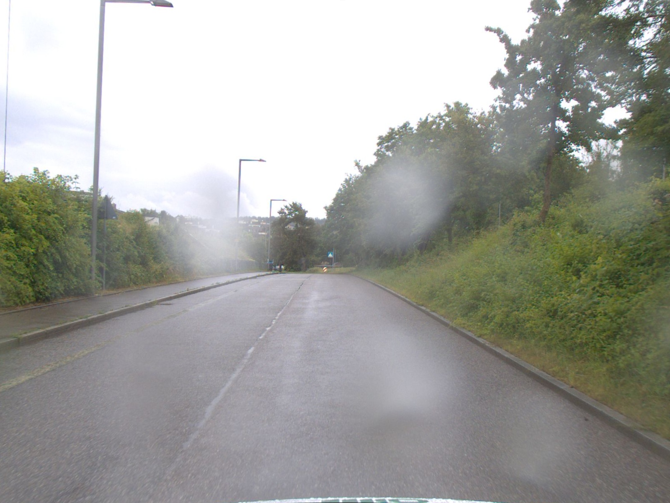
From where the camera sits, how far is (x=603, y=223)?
13.9m

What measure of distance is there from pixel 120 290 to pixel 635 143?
1767cm

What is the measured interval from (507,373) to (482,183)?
2362 cm

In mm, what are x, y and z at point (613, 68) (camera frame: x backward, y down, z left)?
(-10197, -2638, -4222)

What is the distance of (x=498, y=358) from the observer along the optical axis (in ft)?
32.3

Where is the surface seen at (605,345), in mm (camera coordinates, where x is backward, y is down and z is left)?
(-8138, 1076, -3265)

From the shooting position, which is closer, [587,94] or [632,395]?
[632,395]

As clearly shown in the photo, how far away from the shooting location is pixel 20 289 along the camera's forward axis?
14.7 m

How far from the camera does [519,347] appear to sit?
994 cm

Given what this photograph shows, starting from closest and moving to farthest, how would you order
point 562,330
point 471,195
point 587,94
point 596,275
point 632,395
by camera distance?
point 632,395 → point 562,330 → point 596,275 → point 587,94 → point 471,195

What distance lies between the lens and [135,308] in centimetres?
1761

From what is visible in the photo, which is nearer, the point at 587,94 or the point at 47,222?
the point at 47,222

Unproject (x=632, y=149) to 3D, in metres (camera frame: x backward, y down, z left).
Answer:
(-7.72, -1.12, -3.41)

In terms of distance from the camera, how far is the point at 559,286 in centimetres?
1119

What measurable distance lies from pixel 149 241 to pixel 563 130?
55.5ft

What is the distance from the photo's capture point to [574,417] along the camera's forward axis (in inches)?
251

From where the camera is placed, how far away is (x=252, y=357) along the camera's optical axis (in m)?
9.63

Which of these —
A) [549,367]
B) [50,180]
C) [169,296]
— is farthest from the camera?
[169,296]

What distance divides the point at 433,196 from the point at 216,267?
49.0 feet

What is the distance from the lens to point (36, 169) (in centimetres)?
1740

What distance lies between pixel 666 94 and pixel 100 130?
50.6 ft

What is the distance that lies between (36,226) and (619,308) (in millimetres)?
13224

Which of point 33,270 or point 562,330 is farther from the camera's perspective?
point 33,270
